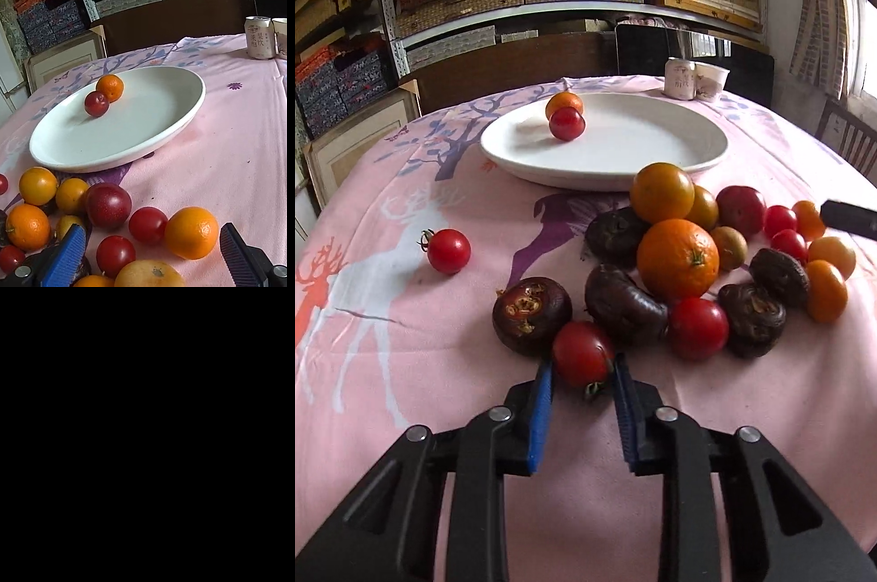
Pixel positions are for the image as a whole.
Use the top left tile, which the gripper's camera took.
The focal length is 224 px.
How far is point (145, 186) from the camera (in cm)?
21.3
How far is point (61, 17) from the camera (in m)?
1.15
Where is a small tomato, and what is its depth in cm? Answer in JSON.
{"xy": [115, 255], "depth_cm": 14.2}
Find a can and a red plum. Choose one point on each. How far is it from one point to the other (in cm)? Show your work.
Can: at (259, 37), depth ≈ 35.5 cm
Red plum: at (96, 104), depth ≈ 31.3 cm
Difference in the image plane ≈ 34.0 cm
Depth difference = 35.5 − 31.3 = 4.2 cm
Straight-line distance = √(difference in the image plane² + depth difference²) = √(34.0² + 4.2²) = 34.3 cm
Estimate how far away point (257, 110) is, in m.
0.26
